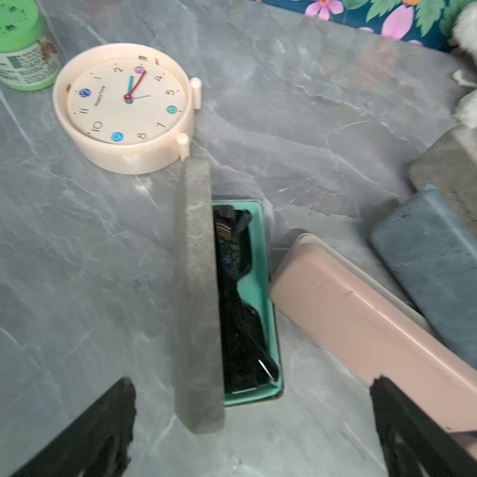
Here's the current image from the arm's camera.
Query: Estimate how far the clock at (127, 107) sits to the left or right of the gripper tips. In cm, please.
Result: 12.7 cm left
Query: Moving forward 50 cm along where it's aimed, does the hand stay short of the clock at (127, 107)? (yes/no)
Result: No
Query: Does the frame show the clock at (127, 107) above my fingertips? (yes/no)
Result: Yes
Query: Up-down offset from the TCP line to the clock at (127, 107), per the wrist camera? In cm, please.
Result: 7.8 cm up
